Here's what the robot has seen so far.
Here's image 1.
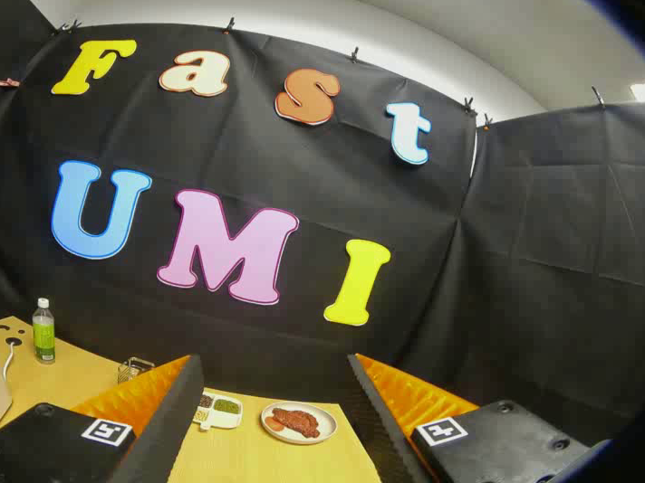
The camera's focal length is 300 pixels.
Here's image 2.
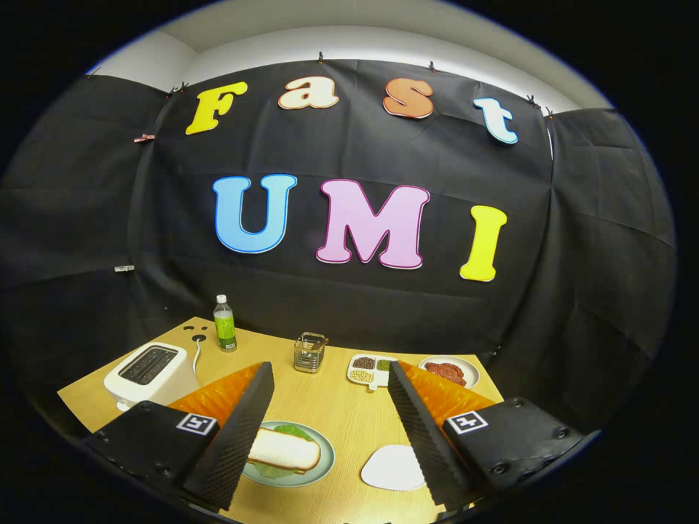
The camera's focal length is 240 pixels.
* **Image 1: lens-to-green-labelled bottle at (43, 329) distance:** 45.3 cm
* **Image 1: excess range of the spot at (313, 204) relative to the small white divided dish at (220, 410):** 29.7 cm
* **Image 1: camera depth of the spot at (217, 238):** 79.0 cm
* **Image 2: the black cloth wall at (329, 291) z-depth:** 80.1 cm
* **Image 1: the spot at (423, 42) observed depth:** 143.8 cm
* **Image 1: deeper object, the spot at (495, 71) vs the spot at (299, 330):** the spot at (495, 71)
